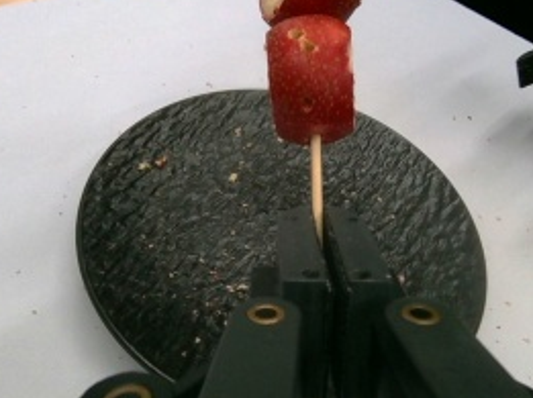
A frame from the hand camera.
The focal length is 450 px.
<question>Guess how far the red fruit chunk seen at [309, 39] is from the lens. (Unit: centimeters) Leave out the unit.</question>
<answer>9.6</answer>
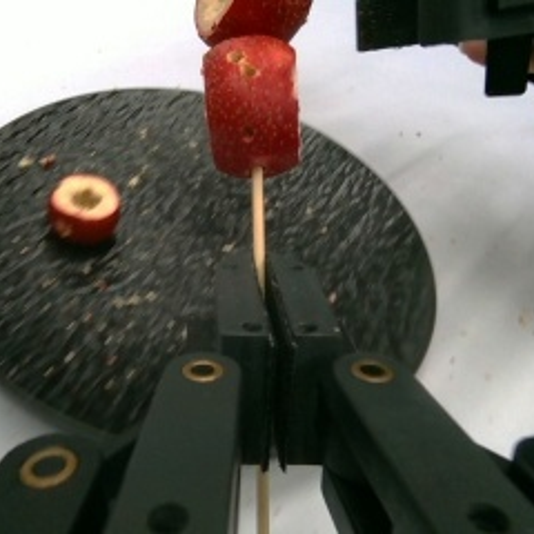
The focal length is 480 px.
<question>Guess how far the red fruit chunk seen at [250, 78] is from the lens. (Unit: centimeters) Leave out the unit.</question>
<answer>9.5</answer>
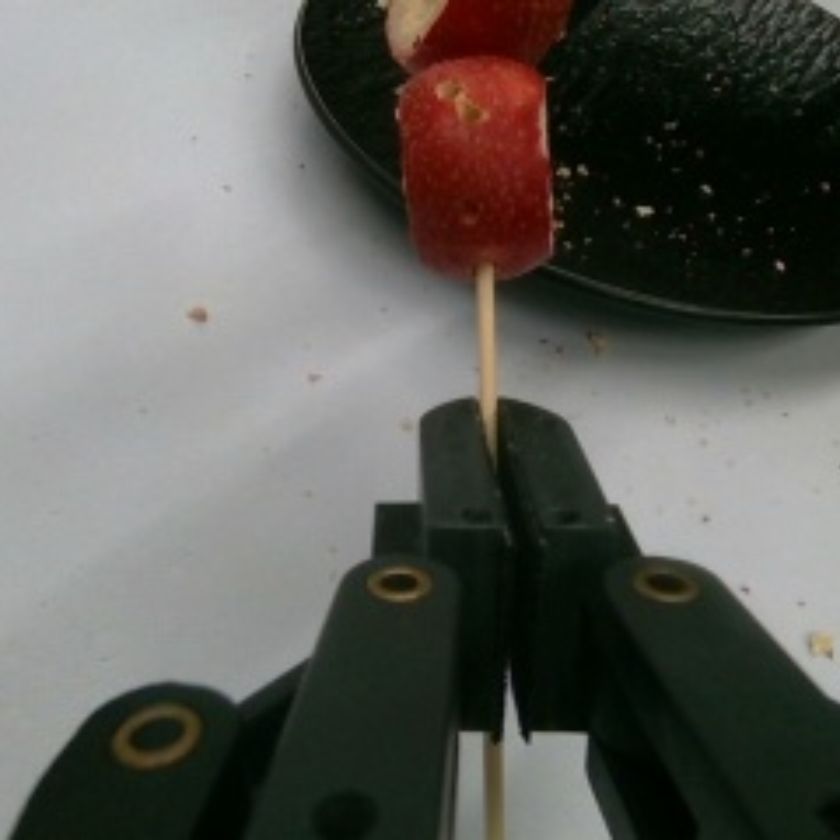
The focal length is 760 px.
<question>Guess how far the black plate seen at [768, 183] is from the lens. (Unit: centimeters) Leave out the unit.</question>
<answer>22.8</answer>
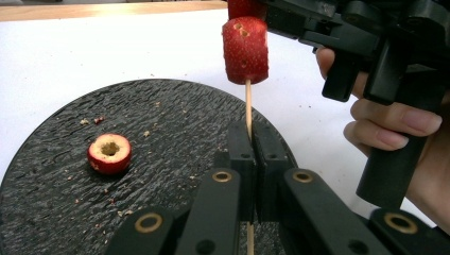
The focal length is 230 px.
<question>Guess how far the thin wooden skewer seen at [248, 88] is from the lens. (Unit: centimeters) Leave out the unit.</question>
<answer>10.3</answer>
